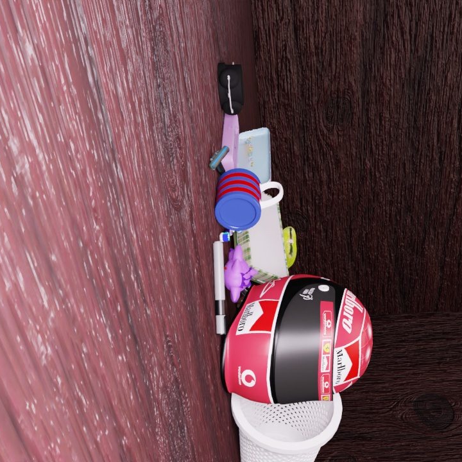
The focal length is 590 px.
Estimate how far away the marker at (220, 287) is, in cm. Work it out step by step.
Edges: (218, 240), (221, 334)
Physical size parallel to the image plane: about 14.3 cm
Apparent size = sqrt((221 - 218)^2 + (334 - 240)^2) = 94 px
Depth = focal length * physical size / apparent size = 590 * 14.3 / 94 = 89.8 cm
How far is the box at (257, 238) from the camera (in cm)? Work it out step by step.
Edges: (262, 208), (274, 278)
Physical size parallel to the image plane: about 14.5 cm
Apparent size = sqrt((274 - 262)^2 + (278 - 208)^2) = 71 px
Depth = focal length * physical size / apparent size = 590 * 14.5 / 71 = 120.5 cm
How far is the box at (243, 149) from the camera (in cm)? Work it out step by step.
Edges: (224, 115), (269, 181)
Physical size parallel to the image plane: about 15.9 cm
Apparent size = sqrt((269 - 224)^2 + (181 - 115)^2) = 80 px
Depth = focal length * physical size / apparent size = 590 * 15.9 / 80 = 117.3 cm
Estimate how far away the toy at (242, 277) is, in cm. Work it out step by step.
Edges: (236, 244), (236, 302)
Physical size parallel to the image plane: about 9.9 cm
Apparent size = 302 - 244 = 58 px
Depth = focal length * physical size / apparent size = 590 * 9.9 / 58 = 100.7 cm
